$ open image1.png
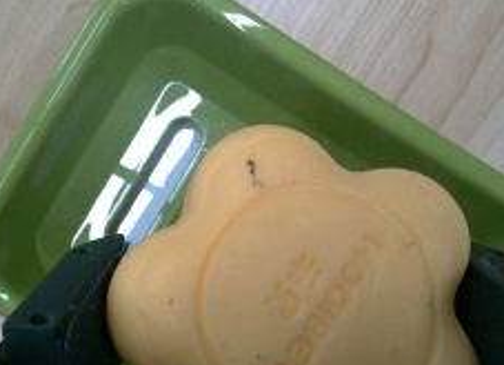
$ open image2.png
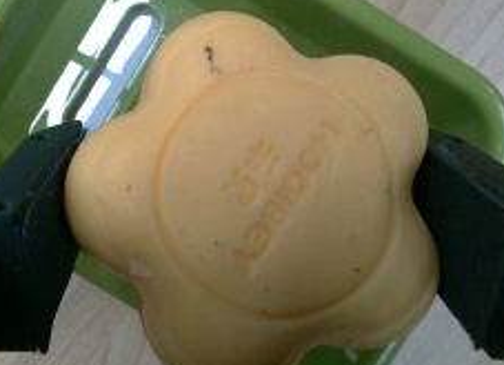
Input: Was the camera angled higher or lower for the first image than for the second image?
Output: Higher
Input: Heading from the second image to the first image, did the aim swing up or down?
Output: Up
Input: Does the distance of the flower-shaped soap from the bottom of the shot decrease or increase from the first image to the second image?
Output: Increase
